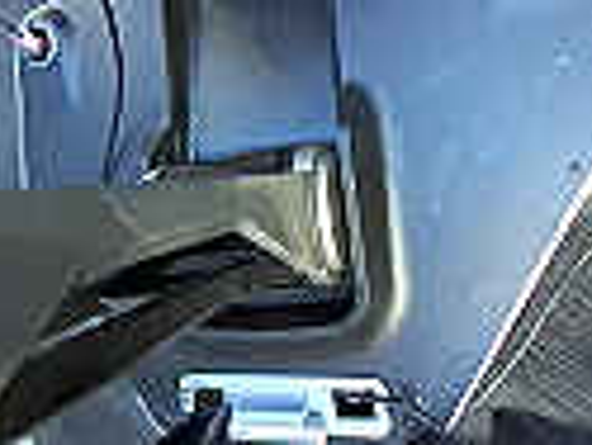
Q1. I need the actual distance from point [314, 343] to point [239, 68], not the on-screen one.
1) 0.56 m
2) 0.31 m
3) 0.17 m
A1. 2

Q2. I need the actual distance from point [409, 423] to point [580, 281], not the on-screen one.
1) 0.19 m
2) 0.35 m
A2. 2

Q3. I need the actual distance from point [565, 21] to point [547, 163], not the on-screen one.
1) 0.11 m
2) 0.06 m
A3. 1

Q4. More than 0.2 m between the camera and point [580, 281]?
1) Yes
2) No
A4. 1

